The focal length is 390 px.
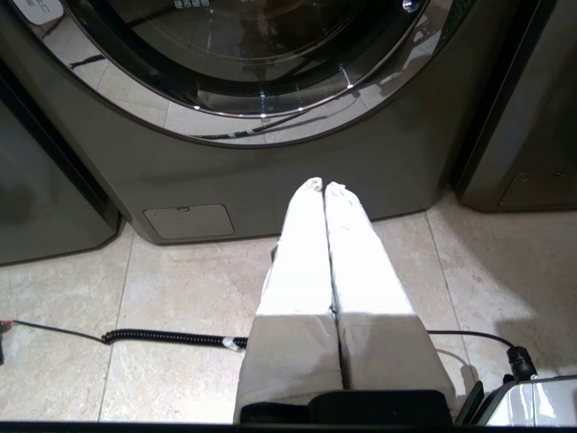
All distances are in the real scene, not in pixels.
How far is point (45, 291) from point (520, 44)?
97.5cm

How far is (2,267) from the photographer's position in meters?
0.87

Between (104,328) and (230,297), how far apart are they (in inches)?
10.10

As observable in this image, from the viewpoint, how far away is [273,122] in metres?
0.58

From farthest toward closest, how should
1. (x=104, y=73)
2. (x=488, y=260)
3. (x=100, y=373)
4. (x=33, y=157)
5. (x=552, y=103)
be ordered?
(x=488, y=260)
(x=100, y=373)
(x=33, y=157)
(x=552, y=103)
(x=104, y=73)

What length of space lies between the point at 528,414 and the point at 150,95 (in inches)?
23.25

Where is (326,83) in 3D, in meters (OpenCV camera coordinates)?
(0.051, -0.181, 0.541)

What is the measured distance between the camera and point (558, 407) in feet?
1.41

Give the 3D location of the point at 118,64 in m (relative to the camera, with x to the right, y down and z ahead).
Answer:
(-0.208, -0.186, 0.482)

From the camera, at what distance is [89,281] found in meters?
0.83

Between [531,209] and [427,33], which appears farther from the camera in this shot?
[531,209]

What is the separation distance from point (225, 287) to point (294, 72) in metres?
0.46

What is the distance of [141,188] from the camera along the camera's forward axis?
2.253 ft

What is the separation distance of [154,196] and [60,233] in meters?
0.25

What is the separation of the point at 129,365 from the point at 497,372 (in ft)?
2.17

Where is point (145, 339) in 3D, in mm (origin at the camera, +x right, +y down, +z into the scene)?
(-275, 235, 751)

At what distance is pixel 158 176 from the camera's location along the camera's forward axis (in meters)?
0.66

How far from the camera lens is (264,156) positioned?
0.64 metres

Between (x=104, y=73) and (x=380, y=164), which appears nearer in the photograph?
(x=104, y=73)

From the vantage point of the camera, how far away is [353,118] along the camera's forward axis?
1.928ft

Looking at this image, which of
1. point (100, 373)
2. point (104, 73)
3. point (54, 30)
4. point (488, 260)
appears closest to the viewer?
point (54, 30)

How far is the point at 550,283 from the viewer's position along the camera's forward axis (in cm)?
75.1
